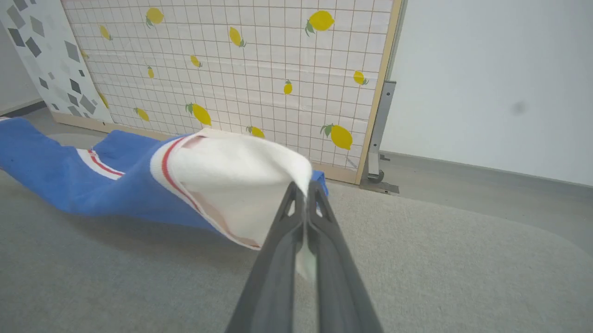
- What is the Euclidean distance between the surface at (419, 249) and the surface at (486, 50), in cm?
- ~73.3 cm
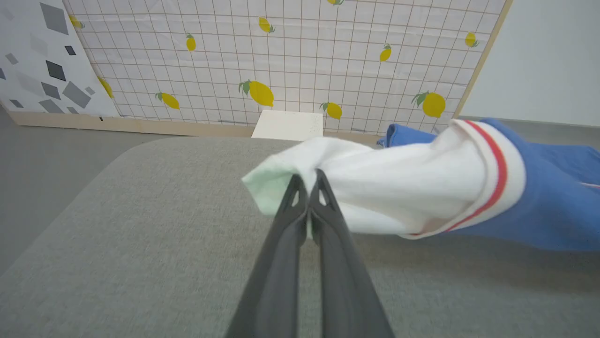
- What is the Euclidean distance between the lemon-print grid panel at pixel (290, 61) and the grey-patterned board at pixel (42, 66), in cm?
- ~83.0 cm
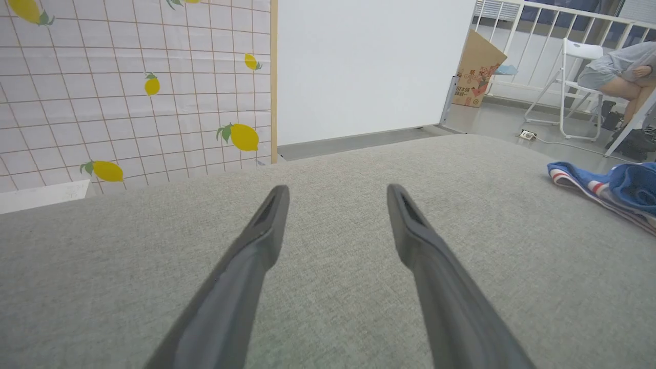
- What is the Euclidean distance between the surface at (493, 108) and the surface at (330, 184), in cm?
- ~276.7 cm
